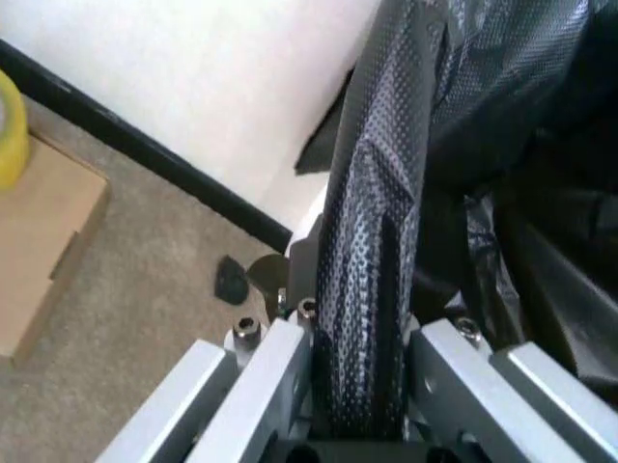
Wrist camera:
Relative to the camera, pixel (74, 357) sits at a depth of 0.369 metres.
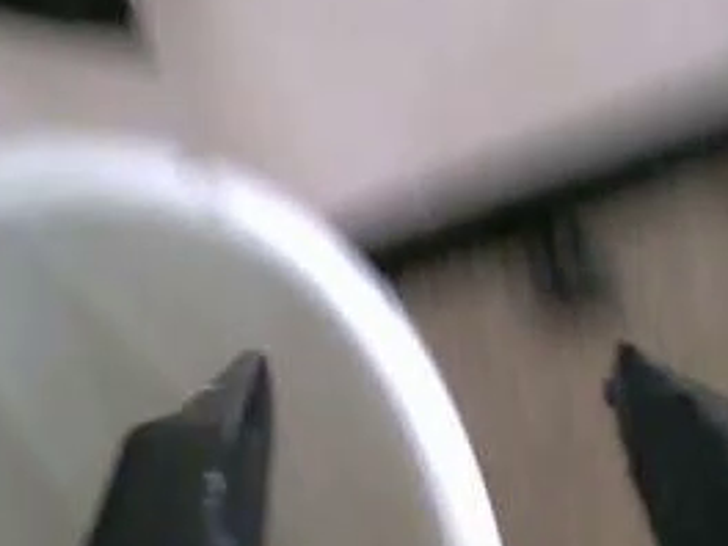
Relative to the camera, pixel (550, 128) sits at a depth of 0.547 metres.
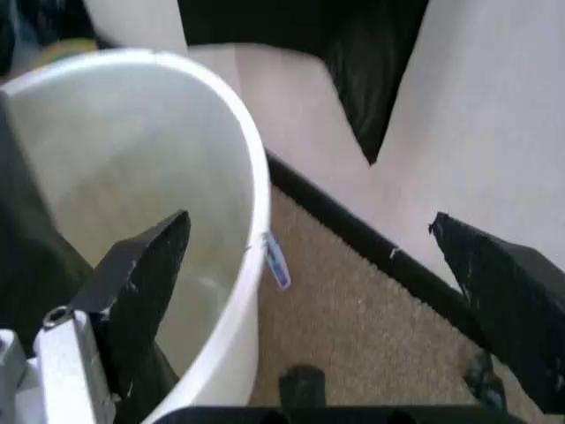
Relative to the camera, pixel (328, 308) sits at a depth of 0.427 metres.
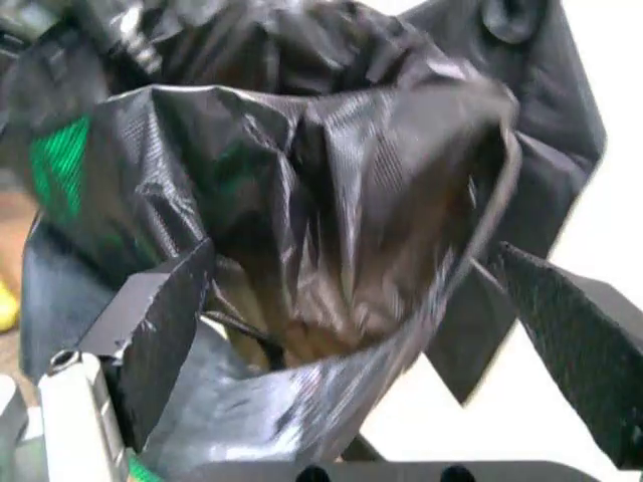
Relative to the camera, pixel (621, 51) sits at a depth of 0.337 metres.
